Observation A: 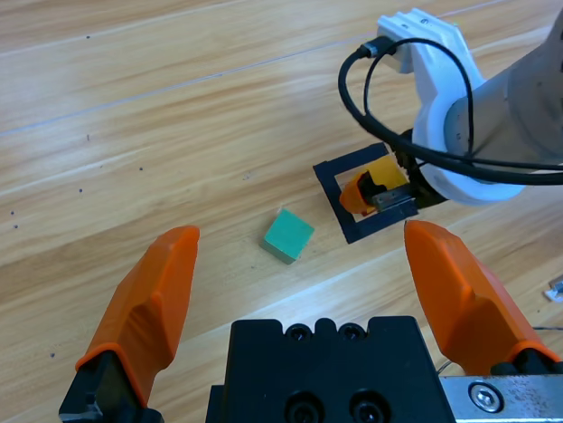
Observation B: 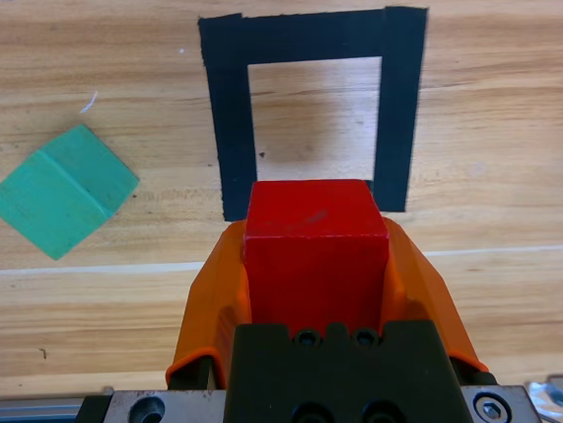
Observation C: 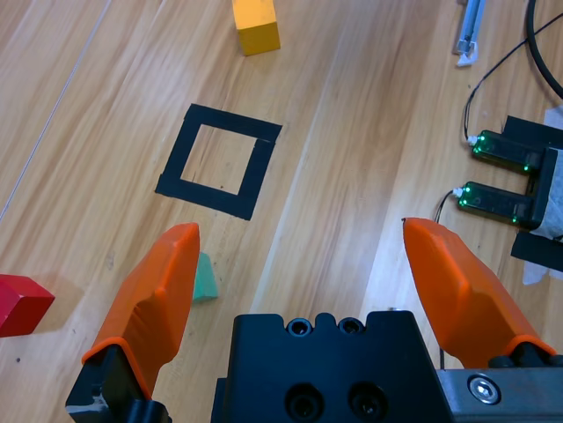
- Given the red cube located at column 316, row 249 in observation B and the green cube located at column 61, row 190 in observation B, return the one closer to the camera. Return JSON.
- {"value": "red cube"}
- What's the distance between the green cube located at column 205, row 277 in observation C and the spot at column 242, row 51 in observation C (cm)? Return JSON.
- {"value_cm": 24.5}
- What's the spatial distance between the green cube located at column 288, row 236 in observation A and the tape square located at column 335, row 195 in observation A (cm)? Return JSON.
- {"value_cm": 9.8}
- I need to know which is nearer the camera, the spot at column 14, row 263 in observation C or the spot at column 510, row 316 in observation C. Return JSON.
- {"value": "spot at column 510, row 316 in observation C"}
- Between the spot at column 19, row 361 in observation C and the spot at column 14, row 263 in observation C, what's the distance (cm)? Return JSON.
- {"value_cm": 9.4}
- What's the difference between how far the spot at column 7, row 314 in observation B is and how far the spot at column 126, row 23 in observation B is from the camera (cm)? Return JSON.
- {"value_cm": 7.8}
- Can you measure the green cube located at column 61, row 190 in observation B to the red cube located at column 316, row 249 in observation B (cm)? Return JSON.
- {"value_cm": 12.1}
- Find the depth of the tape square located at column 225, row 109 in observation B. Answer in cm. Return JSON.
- {"value_cm": 19.1}
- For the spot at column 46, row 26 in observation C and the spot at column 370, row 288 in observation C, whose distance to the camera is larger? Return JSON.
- {"value": "spot at column 46, row 26 in observation C"}
